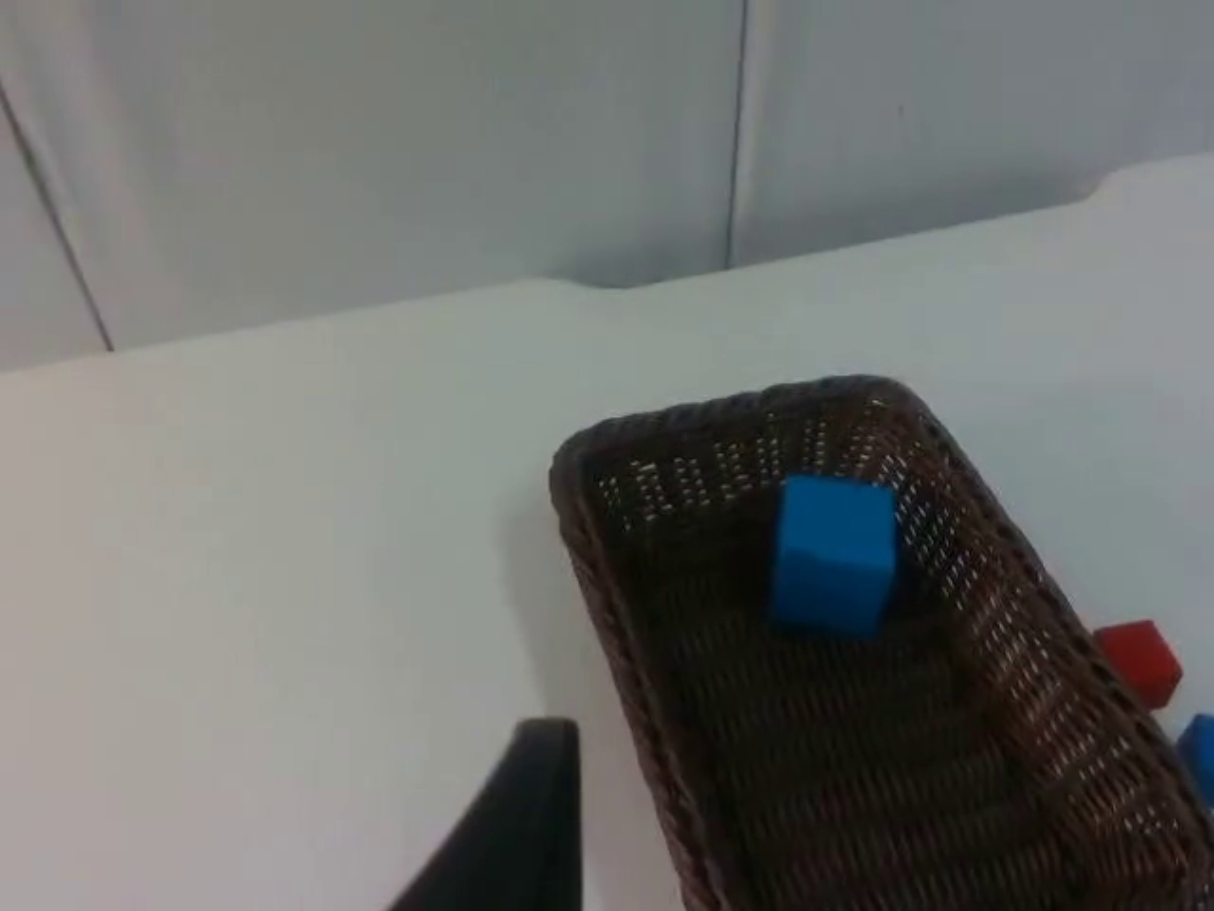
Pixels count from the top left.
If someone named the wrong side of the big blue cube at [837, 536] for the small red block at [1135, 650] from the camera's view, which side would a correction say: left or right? right
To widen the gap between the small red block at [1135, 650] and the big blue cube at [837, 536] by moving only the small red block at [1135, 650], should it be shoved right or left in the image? right
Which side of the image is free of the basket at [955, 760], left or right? left
